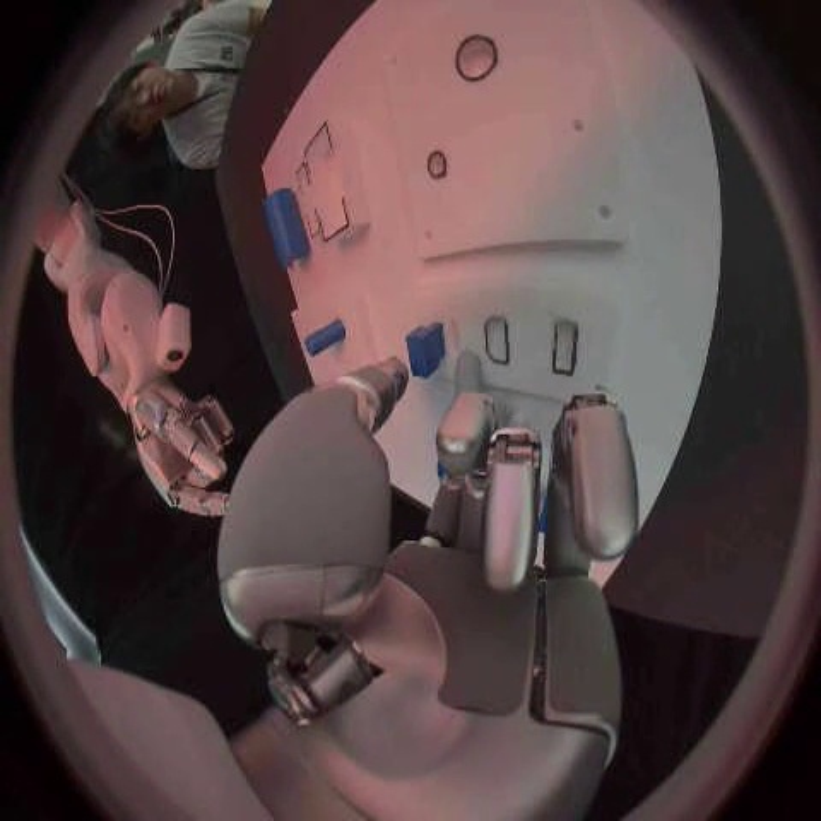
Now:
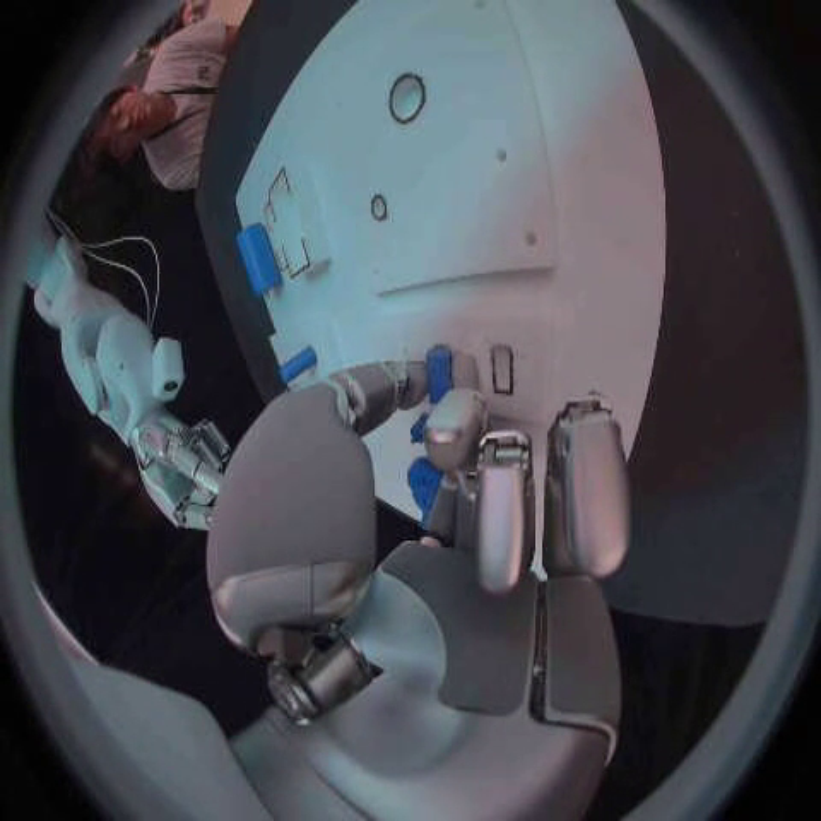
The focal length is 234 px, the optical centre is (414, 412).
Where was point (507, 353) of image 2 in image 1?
[571, 329]
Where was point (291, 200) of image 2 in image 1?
[332, 159]
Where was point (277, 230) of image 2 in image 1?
[311, 192]
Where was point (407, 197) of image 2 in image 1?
[470, 156]
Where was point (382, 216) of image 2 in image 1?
[440, 174]
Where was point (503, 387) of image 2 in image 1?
[563, 367]
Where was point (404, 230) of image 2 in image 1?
[464, 189]
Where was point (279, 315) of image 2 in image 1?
[304, 287]
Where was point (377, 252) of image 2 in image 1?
[429, 212]
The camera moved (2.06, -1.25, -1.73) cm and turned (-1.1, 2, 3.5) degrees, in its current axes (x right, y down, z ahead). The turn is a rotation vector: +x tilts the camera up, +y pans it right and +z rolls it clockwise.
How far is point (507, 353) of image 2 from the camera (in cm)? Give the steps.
Match in image 1: (571, 329)
Lens distortion: too large to triangulate
Depth ≈ 11.1 cm
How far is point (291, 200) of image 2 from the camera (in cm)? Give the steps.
Match in image 1: (332, 159)
Lens distortion: too large to triangulate
Depth ≈ 13.5 cm
